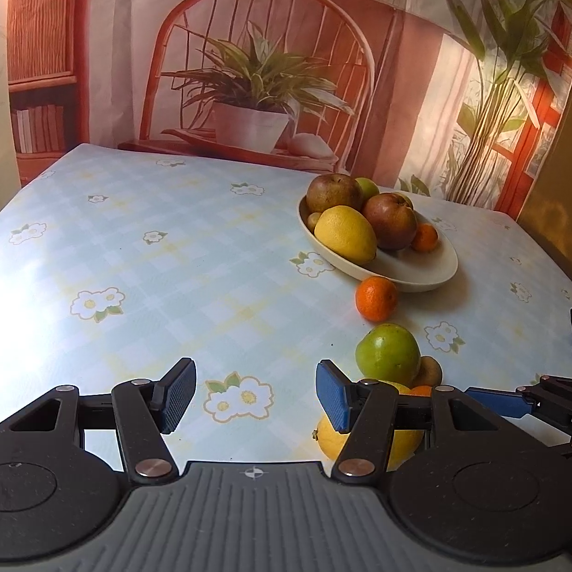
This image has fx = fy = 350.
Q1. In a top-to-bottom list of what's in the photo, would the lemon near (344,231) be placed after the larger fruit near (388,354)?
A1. no

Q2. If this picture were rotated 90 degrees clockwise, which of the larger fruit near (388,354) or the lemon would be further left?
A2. the larger fruit

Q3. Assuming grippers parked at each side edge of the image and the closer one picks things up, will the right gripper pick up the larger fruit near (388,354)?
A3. yes

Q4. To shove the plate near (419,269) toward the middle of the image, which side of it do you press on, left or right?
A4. right

